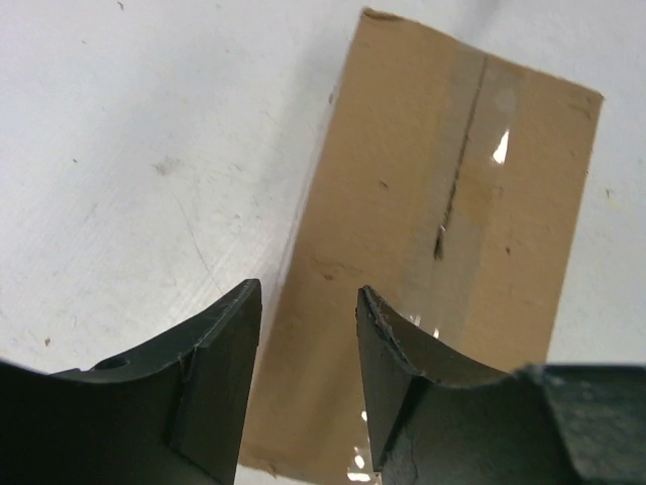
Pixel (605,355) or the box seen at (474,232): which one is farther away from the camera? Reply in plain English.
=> For pixel (605,355) versus the box seen at (474,232), the deeper object is pixel (605,355).
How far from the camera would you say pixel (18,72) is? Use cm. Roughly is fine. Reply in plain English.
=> The z-distance from the camera to pixel (18,72) is 30 centimetres.
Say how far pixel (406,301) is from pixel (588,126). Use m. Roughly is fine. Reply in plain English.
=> Pixel (588,126) lies at a distance from pixel (406,301) of about 0.16 metres.
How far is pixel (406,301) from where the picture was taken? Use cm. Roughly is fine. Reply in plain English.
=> Looking through the camera, pixel (406,301) is about 22 centimetres away.
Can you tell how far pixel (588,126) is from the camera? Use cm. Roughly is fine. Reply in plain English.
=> Pixel (588,126) is at a depth of 24 centimetres.
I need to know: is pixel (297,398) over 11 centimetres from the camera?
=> Yes
